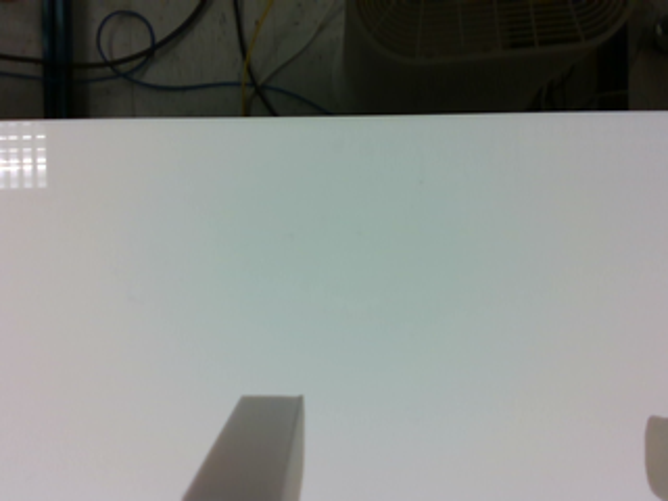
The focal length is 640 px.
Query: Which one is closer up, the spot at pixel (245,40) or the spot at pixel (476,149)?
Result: The spot at pixel (476,149)
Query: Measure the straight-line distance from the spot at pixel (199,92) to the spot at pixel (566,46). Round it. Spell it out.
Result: Seventy-six centimetres
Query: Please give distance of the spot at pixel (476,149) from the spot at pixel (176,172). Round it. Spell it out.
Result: Eighteen centimetres
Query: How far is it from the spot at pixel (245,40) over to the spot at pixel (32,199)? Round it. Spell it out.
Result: One hundred three centimetres
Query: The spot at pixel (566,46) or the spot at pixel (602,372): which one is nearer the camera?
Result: The spot at pixel (602,372)
